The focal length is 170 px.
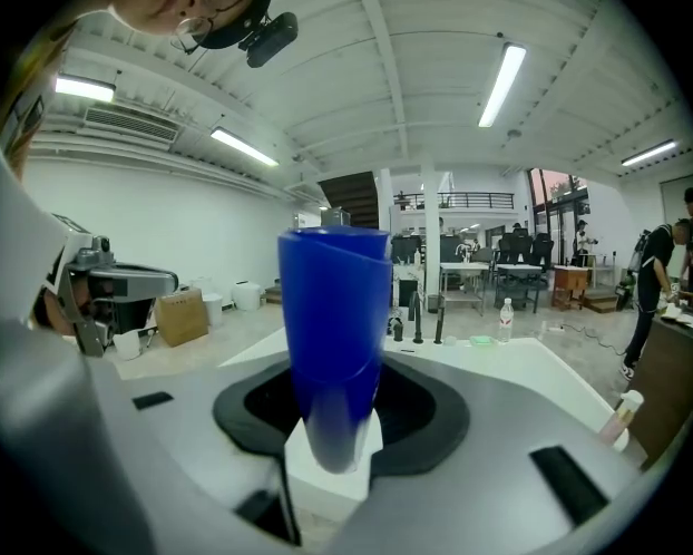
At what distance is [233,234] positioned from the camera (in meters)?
3.114

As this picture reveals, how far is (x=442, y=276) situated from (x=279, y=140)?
3470 mm

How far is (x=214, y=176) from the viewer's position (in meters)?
2.221

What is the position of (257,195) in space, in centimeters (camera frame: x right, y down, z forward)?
(-215.9, -199.0, 355.0)

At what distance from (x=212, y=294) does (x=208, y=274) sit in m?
0.510

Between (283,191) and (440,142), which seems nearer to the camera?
(440,142)

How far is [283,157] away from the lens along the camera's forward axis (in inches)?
103.04

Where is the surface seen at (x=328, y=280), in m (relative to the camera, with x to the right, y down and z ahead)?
(-0.007, 0.001, 0.061)

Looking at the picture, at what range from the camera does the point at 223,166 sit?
251.4 centimetres

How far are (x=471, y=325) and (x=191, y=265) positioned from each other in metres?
4.574

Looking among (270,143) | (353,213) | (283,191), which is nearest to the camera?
(270,143)

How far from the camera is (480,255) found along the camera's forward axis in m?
2.949

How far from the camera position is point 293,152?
2250 mm

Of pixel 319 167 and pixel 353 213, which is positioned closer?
pixel 319 167

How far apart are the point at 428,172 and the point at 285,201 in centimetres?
382.7

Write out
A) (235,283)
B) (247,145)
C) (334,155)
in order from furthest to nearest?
(235,283)
(334,155)
(247,145)

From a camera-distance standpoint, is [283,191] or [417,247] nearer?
[417,247]

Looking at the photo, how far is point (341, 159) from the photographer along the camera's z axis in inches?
113.92

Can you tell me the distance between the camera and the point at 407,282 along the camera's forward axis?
2.449m

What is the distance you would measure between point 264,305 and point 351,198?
3241 mm

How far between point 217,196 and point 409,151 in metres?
3.790

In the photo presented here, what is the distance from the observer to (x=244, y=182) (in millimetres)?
2743

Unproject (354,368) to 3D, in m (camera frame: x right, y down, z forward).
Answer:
(0.004, 0.039, 0.067)
